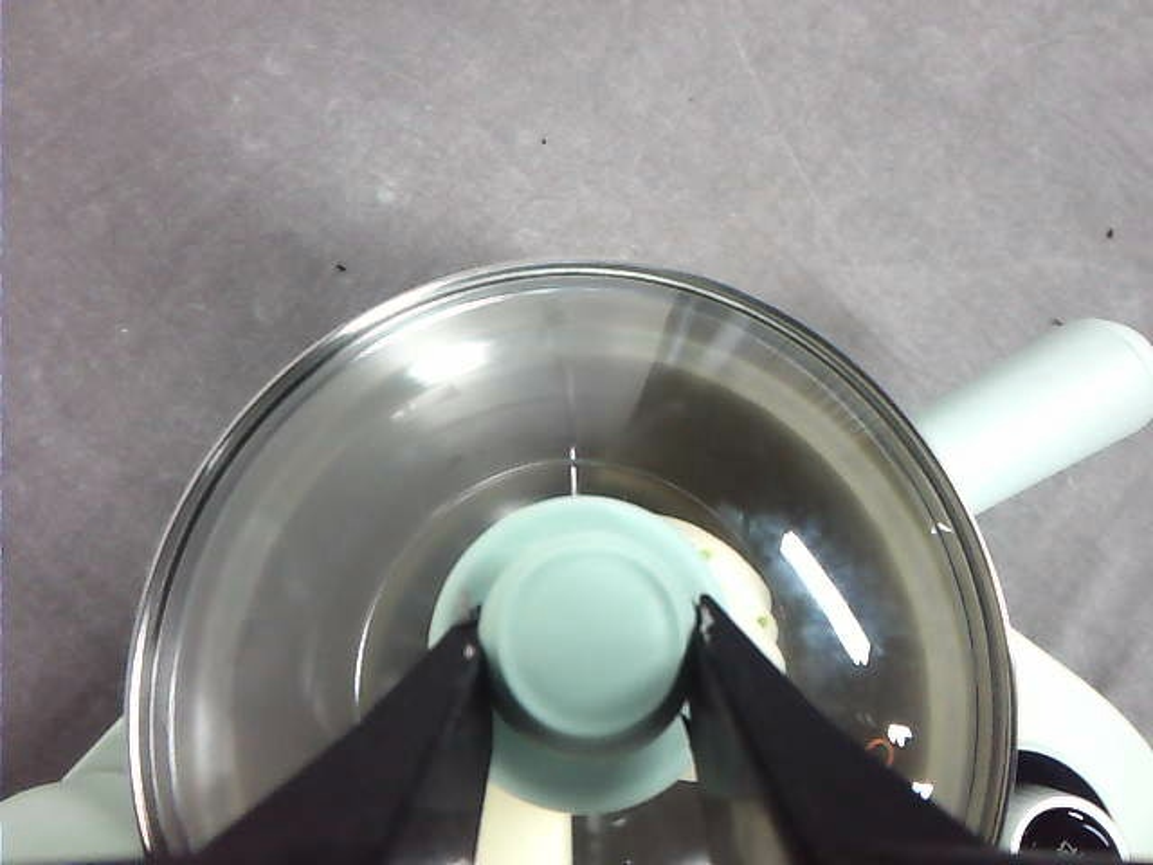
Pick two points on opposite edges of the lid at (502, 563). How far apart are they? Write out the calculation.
Real size ≈ 15.3 cm
Edge pixels: (155, 563), (988, 563)
Apparent size = 988 − 155 = 833 px
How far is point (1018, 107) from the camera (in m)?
0.37
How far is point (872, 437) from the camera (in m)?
0.17
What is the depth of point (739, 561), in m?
0.17
